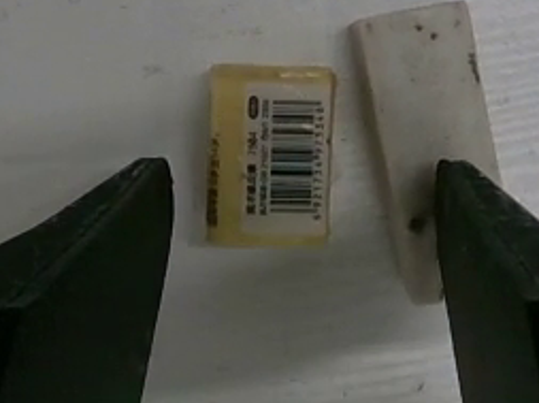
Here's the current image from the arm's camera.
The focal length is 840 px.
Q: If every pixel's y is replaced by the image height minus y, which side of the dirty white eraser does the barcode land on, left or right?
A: left
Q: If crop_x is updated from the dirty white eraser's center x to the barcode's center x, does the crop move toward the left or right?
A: left
